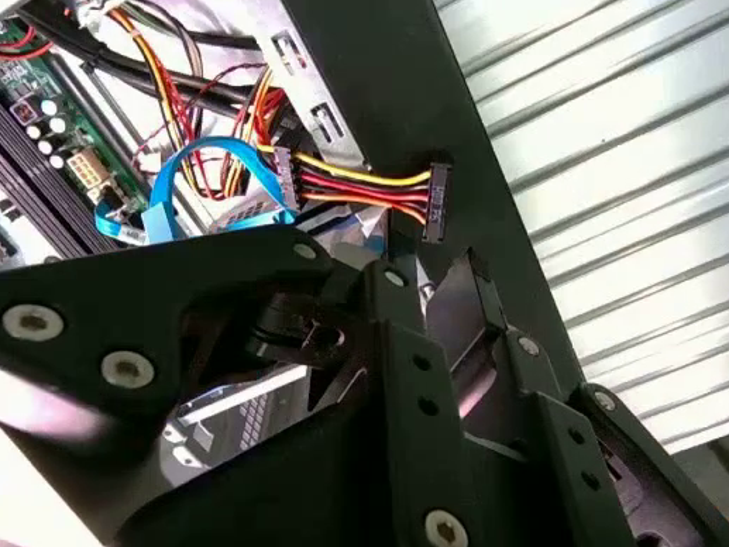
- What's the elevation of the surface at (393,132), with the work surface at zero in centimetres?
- 17.5 cm
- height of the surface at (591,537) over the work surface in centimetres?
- 29.7 cm
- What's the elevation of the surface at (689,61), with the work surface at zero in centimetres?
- 0.0 cm
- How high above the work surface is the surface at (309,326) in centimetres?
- 25.0 cm
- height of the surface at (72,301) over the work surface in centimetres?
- 27.8 cm
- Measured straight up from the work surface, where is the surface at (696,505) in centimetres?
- 28.0 cm
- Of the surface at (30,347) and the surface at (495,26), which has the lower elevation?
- the surface at (495,26)
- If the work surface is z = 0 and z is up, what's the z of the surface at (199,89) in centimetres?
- 6.6 cm
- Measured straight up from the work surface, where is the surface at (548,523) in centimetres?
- 29.3 cm
